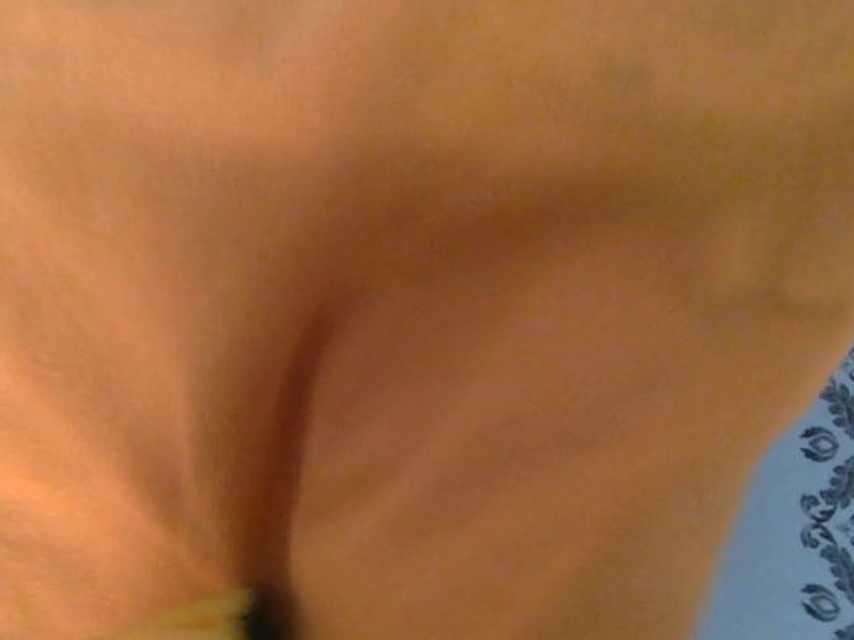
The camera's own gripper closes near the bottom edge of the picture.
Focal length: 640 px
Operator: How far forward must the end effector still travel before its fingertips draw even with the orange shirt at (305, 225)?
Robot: About 5.4 cm
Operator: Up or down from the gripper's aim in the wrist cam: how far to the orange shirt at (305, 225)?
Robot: Up: 4.5 cm
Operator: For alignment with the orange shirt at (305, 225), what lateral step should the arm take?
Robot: Left: 0.6 cm
